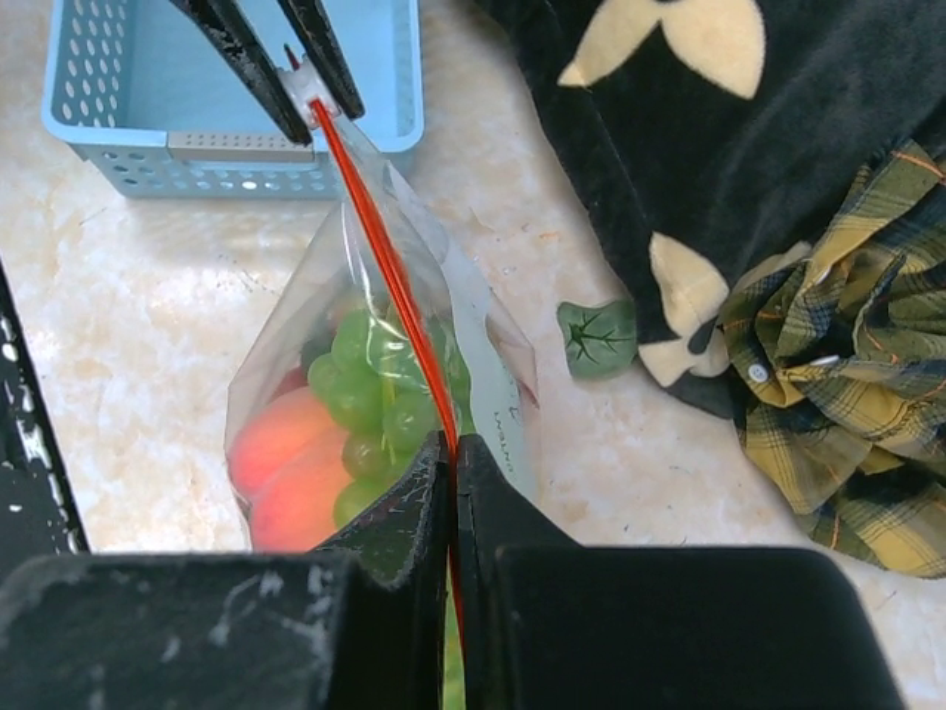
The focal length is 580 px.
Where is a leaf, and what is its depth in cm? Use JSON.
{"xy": [599, 336], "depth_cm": 41.7}
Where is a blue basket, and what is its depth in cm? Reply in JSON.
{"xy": [142, 96], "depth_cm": 40.6}
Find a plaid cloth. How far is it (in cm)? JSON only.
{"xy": [835, 339], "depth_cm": 28.0}
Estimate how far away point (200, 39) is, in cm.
42.7
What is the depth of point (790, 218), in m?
0.340
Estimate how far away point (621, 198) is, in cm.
37.7
